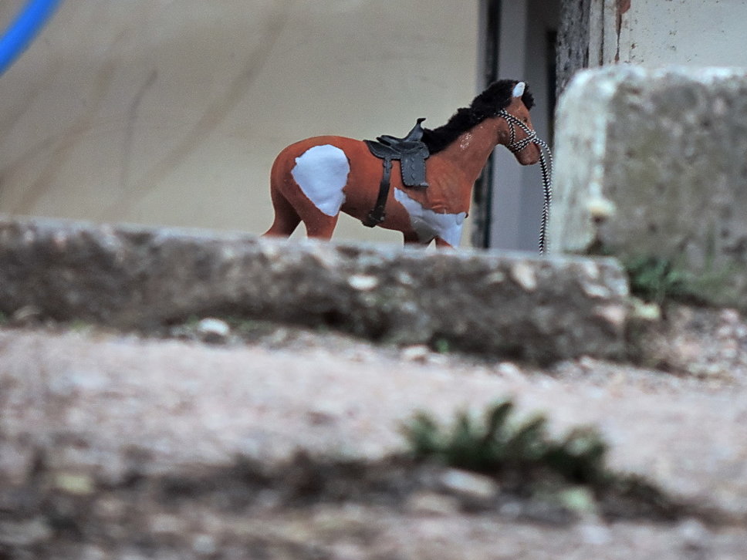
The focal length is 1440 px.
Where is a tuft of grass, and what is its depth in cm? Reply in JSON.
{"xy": [508, 444], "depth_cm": 86.8}
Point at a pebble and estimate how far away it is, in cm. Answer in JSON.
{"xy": [433, 504], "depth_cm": 84.4}
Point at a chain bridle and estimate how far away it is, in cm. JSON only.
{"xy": [543, 166], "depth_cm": 157.1}
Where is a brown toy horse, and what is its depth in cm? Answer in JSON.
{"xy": [407, 208], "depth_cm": 149.3}
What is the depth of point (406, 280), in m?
1.028
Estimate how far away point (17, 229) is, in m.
1.035
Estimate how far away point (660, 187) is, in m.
1.068
